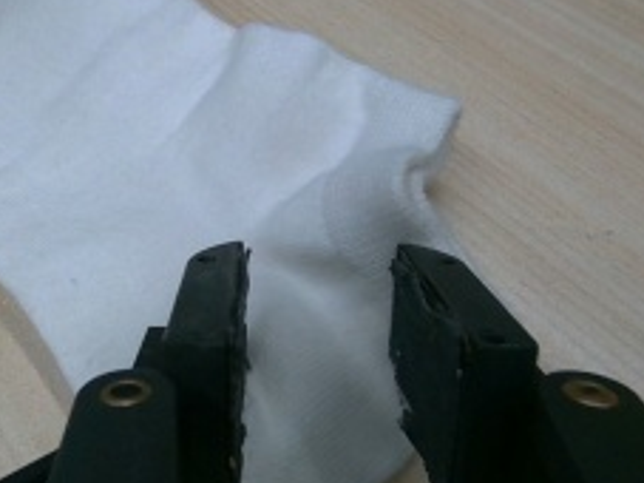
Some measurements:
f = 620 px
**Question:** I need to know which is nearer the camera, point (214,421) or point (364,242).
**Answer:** point (214,421)

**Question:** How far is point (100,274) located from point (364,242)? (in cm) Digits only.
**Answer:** 4.8

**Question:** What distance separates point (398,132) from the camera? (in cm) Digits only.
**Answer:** 11.8

